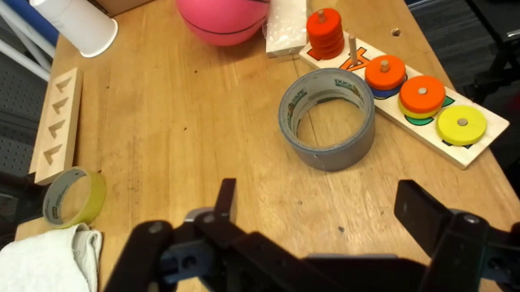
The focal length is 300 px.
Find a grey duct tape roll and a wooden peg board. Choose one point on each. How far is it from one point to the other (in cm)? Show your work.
Grey duct tape roll: at (341, 156), depth: about 26.8 cm
Wooden peg board: at (489, 125), depth: about 25.5 cm
Gap in the image plane: about 12.6 cm
Depth gap = 26.8 - 25.5 = 1.3 cm
Straight-line distance = sqrt(gap in the image plane^2 + depth gap^2) = sqrt(12.6^2 + 1.3^2) = 12.7 cm
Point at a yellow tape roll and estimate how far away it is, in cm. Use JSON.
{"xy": [97, 199], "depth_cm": 39.0}
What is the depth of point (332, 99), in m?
0.334
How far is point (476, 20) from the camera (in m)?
1.283
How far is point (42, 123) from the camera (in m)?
0.497
